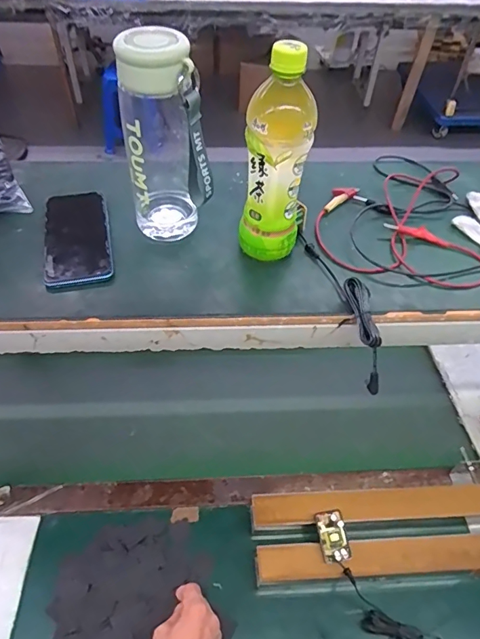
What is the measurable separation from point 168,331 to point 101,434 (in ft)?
1.571

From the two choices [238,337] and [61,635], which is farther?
[61,635]

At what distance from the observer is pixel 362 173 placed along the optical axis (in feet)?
2.225

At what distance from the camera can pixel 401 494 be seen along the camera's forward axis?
30.82 inches

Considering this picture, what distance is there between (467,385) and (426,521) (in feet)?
1.148

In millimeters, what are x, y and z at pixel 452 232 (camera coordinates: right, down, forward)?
(281, -115, 603)

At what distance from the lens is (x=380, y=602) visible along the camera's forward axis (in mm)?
703

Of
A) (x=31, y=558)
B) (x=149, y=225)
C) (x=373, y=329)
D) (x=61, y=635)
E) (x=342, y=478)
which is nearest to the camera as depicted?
(x=373, y=329)

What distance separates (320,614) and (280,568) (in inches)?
3.68

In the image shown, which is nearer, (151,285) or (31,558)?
(151,285)

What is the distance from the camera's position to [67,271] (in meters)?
0.503

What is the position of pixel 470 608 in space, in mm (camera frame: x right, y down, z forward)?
(368, 461, 712)

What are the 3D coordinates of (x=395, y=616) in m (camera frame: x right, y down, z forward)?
(0.242, 0.462, 0.693)

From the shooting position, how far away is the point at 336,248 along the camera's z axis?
57.1cm

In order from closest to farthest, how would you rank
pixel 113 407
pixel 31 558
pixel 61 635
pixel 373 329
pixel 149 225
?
pixel 373 329, pixel 149 225, pixel 61 635, pixel 31 558, pixel 113 407

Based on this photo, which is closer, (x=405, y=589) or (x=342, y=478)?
(x=405, y=589)

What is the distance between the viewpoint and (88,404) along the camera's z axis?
36.36 inches

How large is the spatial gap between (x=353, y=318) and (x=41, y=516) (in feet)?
2.099

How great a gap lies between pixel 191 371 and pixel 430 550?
542mm

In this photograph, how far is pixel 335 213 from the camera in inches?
23.81

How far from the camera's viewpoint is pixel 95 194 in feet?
1.935

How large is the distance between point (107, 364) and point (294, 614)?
0.571 metres

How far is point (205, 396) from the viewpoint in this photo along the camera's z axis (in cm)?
96.7
